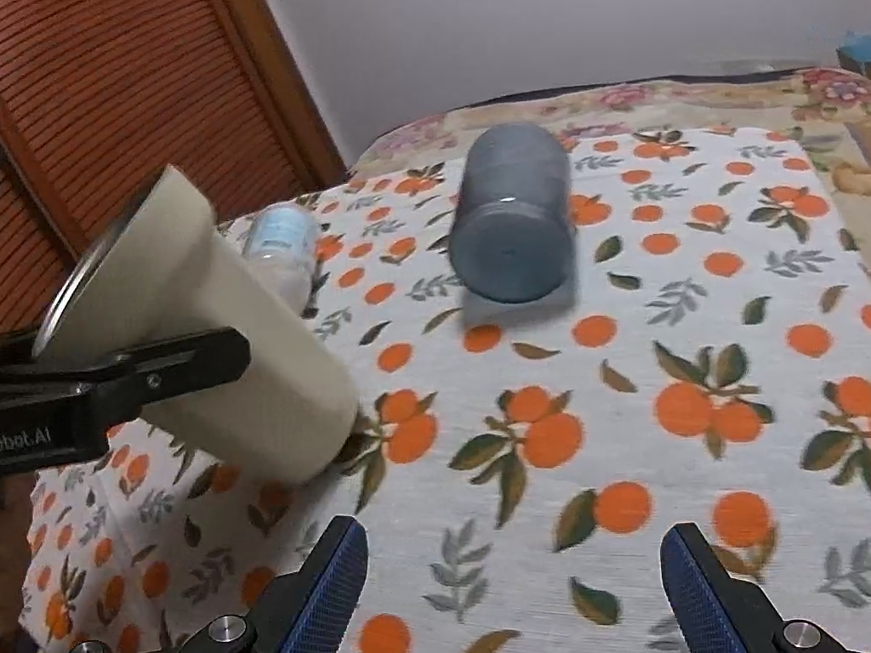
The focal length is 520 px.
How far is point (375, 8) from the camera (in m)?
1.75
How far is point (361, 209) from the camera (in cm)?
42.0
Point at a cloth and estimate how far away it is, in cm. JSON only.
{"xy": [613, 464], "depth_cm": 19.4}
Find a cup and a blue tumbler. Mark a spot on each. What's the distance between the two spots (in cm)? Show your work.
Cup: pixel (272, 386), depth: about 18.4 cm
Blue tumbler: pixel (515, 226), depth: about 23.7 cm
Gap across the image: about 11.9 cm
Depth gap = 23.7 - 18.4 = 5.3 cm
Straight-line distance = sqrt(gap across the image^2 + depth gap^2) = sqrt(11.9^2 + 5.3^2) = 13.0 cm
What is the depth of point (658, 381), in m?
0.21
